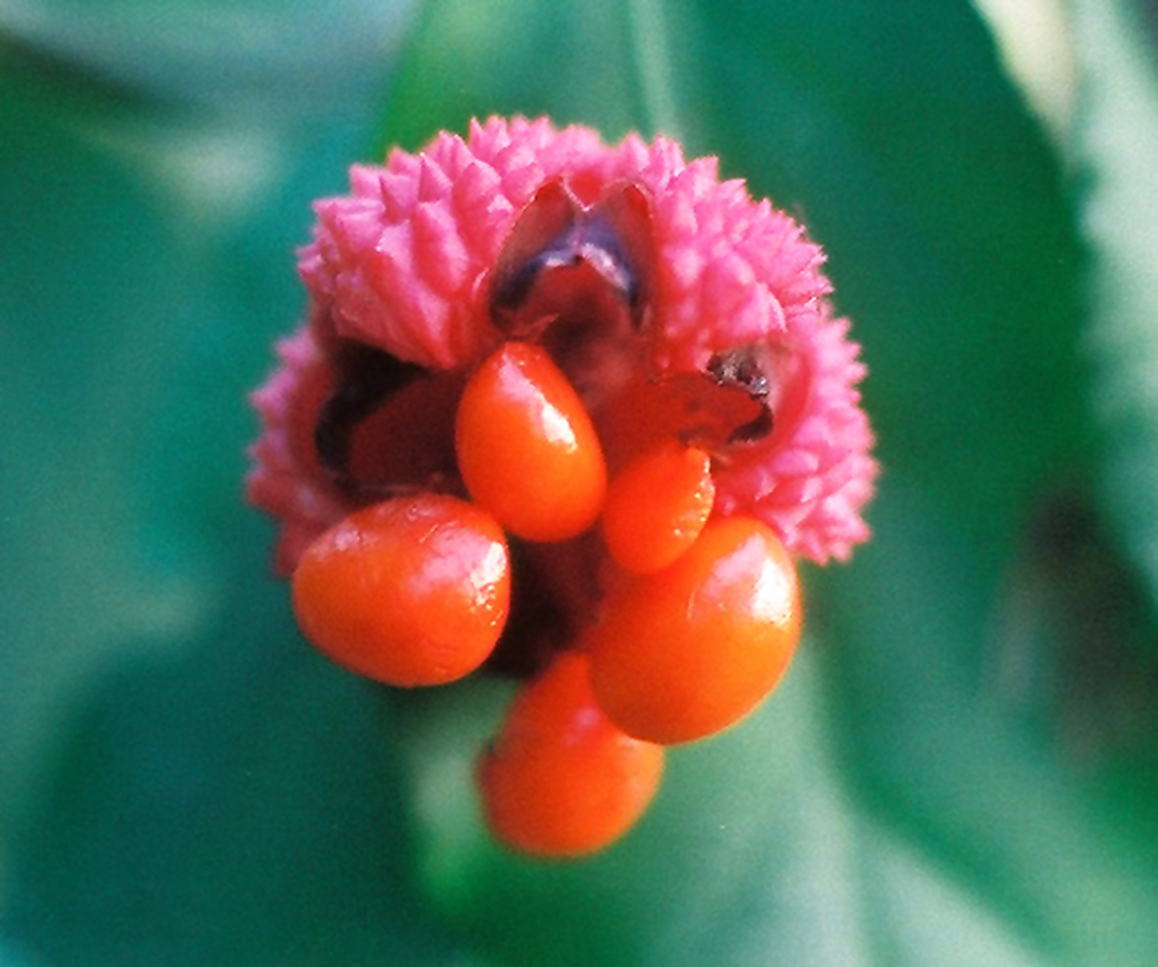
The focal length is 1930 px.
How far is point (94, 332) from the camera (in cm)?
6.3
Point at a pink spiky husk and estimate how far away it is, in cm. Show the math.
Position in the image: (699, 313)
Edges: (300, 261), (860, 365)
Size in the image = √((860 − 300)² + (365 − 261)²) = 570 px
Real size ≈ 1.6 cm
Distance = focal length × real size / size in the image = 1930 × 1.6 / 570 = 5.4 cm
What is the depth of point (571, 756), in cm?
5.9
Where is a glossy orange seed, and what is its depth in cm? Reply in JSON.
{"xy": [699, 636], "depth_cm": 5.3}
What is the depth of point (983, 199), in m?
0.070
